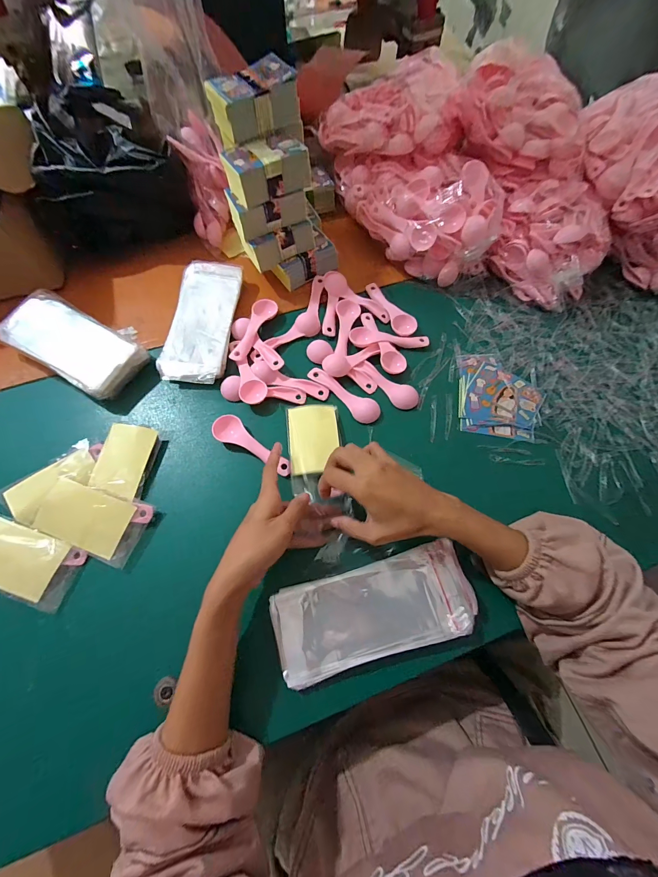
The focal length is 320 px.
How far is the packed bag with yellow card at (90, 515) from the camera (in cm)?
35.4
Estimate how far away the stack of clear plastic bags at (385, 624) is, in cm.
31.6
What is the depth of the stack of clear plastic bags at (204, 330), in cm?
45.1
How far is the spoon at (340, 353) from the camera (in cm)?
45.8
